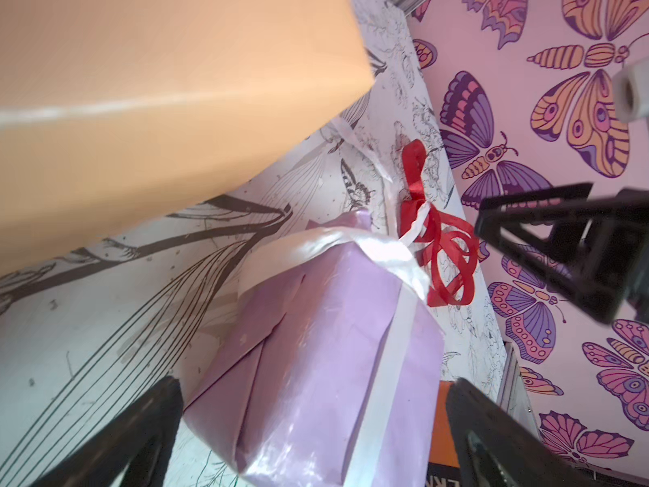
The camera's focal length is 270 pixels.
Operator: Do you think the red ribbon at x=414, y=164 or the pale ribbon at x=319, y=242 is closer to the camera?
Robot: It looks like the pale ribbon is nearer.
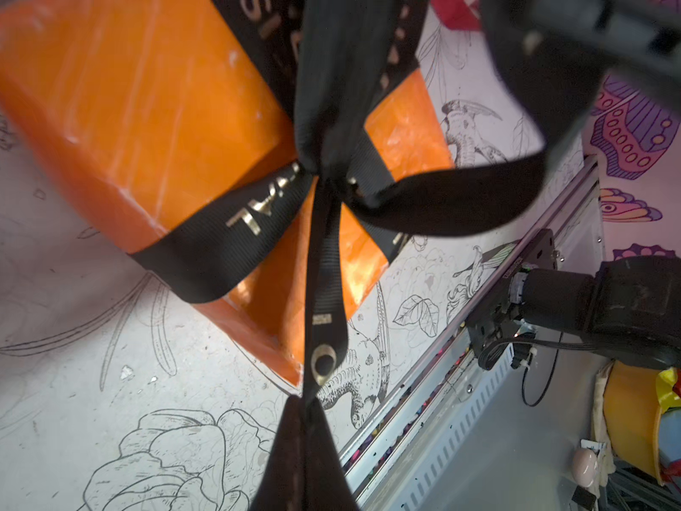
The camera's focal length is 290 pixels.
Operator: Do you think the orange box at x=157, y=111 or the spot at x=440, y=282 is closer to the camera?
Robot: It looks like the orange box at x=157, y=111 is nearer.
